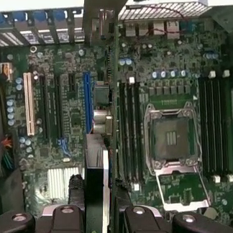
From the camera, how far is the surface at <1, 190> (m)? Approximately 0.287 meters
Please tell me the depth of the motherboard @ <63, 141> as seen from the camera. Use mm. Approximately 388 millimeters
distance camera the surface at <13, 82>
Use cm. Approximately 38.0 centimeters
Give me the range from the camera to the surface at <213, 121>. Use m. Approximately 0.425 meters
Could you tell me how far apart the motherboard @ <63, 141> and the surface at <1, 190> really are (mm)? Approximately 118 millimeters
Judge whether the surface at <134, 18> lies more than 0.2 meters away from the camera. Yes
